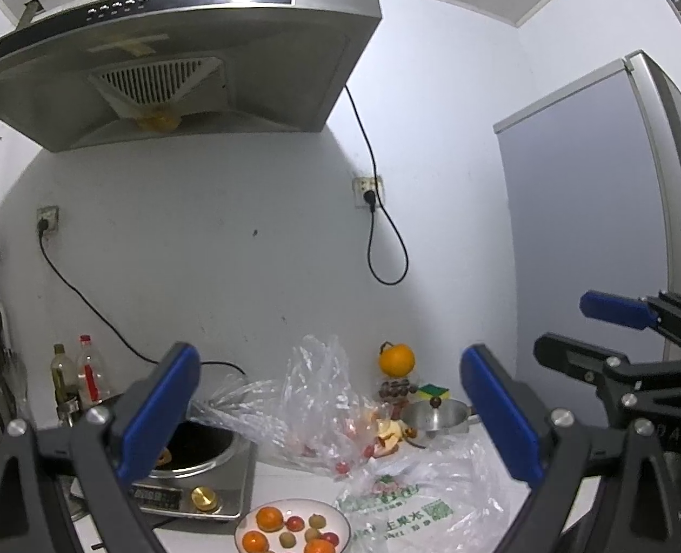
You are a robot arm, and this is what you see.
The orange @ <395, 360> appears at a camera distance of 0.842 m.
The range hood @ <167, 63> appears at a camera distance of 0.532 m.
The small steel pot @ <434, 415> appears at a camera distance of 0.699 m.
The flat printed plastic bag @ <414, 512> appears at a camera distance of 0.456 m.
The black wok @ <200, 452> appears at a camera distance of 0.526 m.
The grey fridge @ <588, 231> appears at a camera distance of 0.586 m.
